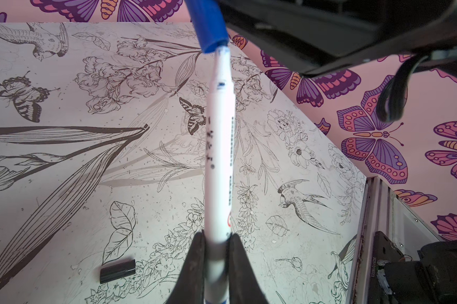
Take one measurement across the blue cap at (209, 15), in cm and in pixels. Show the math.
Physical size ≈ 1.3 cm
Edge pixels: (192, 22), (221, 12)
Size in the image = √((221 − 192)² + (22 − 12)²) = 31 px
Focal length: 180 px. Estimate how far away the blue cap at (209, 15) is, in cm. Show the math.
Depth = focal length × physical size / size in the image = 180 × 1.3 / 31 = 7.5 cm
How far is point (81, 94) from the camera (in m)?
0.292
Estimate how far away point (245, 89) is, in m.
0.507
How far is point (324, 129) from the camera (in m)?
0.603
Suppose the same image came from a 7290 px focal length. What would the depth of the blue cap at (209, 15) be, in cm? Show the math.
Depth = focal length × physical size / size in the image = 7290 × 1.3 / 31 = 305.7 cm
